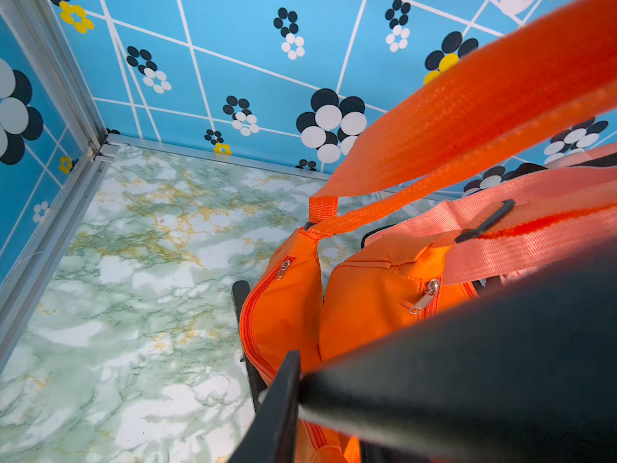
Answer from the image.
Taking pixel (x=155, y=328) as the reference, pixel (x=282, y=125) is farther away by 5.7 inches.
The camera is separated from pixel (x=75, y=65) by 16.7 inches.
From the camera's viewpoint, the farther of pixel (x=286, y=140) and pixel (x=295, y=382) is pixel (x=286, y=140).
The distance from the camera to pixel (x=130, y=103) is 19.2 inches.
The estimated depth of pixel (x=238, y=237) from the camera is 19.2 inches.
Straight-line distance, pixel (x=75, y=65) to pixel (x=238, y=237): 14.3 inches.
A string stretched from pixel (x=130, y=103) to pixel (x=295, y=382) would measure 23.0 inches.
